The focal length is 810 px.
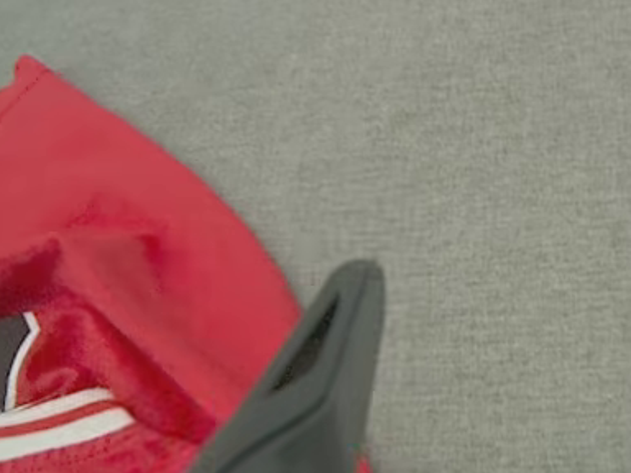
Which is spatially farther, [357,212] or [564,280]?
[357,212]

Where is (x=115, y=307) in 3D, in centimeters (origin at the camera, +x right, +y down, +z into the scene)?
(-5.6, 2.1, 25.5)

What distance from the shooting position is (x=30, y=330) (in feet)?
0.893

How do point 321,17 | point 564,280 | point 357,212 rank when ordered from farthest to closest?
point 321,17 > point 357,212 > point 564,280

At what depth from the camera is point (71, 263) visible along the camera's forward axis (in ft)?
0.889

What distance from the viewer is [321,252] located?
10.34 inches

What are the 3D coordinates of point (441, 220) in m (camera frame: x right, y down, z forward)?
(0.039, -0.005, 0.250)

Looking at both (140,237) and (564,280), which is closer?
(564,280)

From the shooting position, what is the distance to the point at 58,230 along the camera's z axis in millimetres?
306

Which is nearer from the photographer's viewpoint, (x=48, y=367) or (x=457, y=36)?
(x=48, y=367)

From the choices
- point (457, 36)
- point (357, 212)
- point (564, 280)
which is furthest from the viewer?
point (457, 36)

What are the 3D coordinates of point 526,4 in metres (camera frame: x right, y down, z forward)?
(0.080, -0.090, 0.300)

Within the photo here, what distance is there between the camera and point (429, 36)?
0.310 m

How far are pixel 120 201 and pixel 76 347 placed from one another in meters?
0.057

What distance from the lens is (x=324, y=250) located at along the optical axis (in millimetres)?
262

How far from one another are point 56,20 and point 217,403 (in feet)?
0.907

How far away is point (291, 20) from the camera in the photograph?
0.354 metres

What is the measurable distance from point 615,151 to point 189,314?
139mm

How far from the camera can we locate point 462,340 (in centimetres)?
22.4

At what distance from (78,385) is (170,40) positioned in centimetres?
17.7

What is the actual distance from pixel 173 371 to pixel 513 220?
10.5cm

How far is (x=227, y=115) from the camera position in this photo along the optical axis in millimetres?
326

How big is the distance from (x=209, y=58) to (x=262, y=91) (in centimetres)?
4.2
